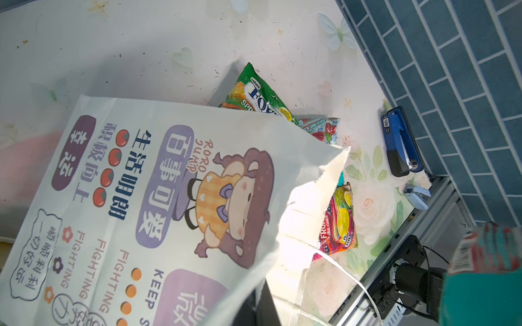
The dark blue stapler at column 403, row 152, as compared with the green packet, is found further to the right in the image.
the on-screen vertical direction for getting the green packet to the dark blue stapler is down
